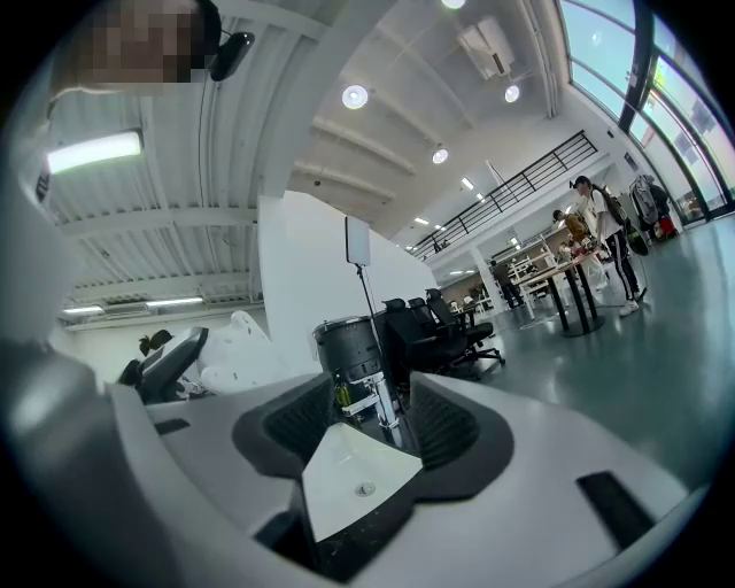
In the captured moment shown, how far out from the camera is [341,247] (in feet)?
10.262

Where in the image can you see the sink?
(357, 473)

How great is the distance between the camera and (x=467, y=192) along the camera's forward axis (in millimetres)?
6314

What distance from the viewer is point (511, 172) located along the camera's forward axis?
14.140ft

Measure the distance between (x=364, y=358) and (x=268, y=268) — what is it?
125.9cm

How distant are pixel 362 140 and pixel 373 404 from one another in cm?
698.9

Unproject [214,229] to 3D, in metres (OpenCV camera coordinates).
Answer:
(-2.351, -0.939, 2.060)

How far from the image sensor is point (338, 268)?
280.3cm

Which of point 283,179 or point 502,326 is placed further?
point 502,326

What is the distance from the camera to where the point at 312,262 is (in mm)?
2527

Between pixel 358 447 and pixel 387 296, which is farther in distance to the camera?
pixel 387 296

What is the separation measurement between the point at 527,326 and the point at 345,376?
3295 mm

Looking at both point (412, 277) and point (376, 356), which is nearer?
point (376, 356)

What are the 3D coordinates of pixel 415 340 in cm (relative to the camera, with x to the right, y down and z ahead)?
(54.1, 57.4, 190.4)

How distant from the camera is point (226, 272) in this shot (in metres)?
3.148

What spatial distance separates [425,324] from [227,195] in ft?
10.886

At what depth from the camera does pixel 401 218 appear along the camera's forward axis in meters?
8.090

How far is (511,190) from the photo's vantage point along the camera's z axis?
4.450 metres
